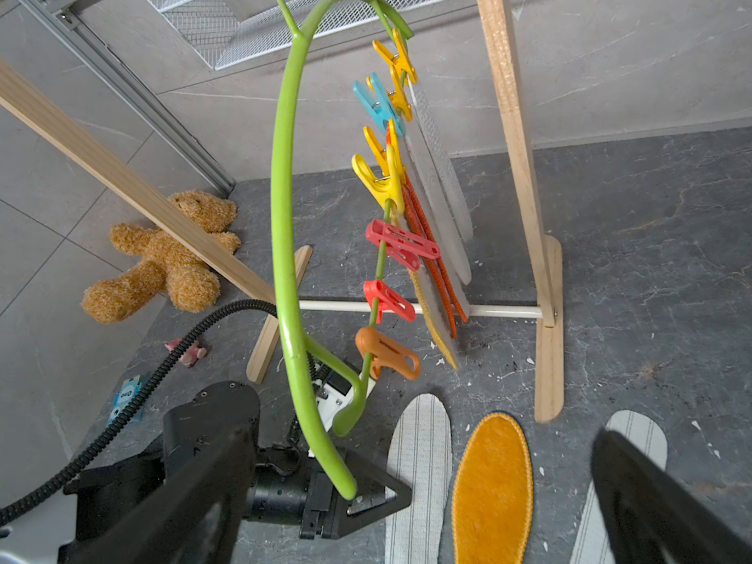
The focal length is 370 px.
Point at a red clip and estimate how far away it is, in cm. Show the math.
Pixel: (408, 245)
Edges: (366, 232), (429, 259)
Size in the image = √((429 - 366)² + (259 - 232)²) = 69 px
Physical size ≈ 5.1 cm
Depth = focal length · physical size / size in the image = 370 · 5.1 / 69 = 27.3 cm
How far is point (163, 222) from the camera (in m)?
0.44
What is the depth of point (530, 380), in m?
0.43
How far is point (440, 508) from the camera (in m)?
0.39
